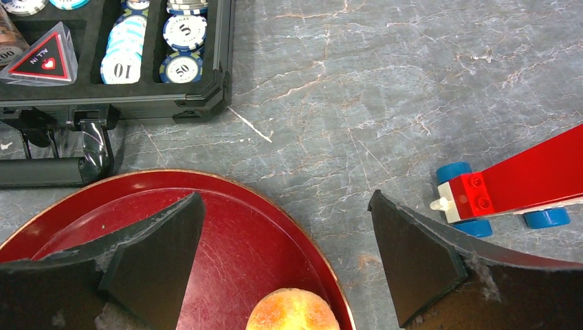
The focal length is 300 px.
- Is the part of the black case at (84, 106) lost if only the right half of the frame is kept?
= yes
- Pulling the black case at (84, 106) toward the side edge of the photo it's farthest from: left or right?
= right
